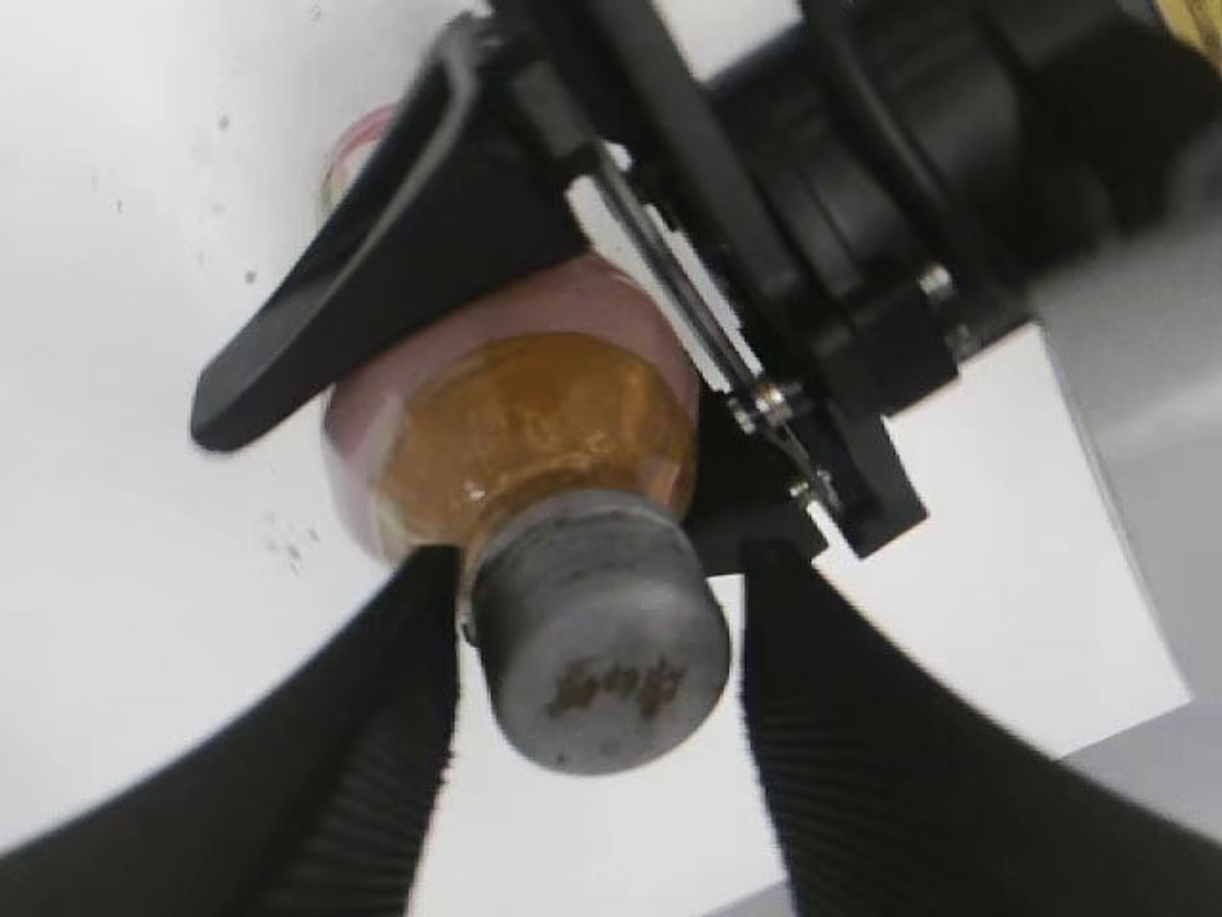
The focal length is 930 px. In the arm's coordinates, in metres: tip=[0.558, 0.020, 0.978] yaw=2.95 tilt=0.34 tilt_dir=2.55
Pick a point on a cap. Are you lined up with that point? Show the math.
Cap: pixel (596, 640)
Going straight down, the gripper lands at: (606, 619)
Offset right in the image ≈ -0.006 m
Offset up in the image ≈ 0.009 m, after correcting for the viewing angle (in raw pixels, the point is below the landing spot)
Image right, in the arm's axes = (cos(yaw), sin(yaw)) = (cos(2.95), sin(2.95)) = (-0.982, 0.190)
Image up, in the arm's axes = (-sin(yaw), cos(yaw)) = (-0.190, -0.982)
Move = offset right * image right + offset up * image up = -0.006 * (-0.982, 0.190) + 0.009 * (-0.190, -0.982) = (0.004, -0.010) m
New position = tip + move = (0.558, 0.020) + (0.004, -0.010) = (0.562, 0.010) m
Distance to move = sqrt(0.004^2 + (-0.010)^2) = 0.011 m
Lined up (within 0.02 m)? 0.011 < 0.02, so yes
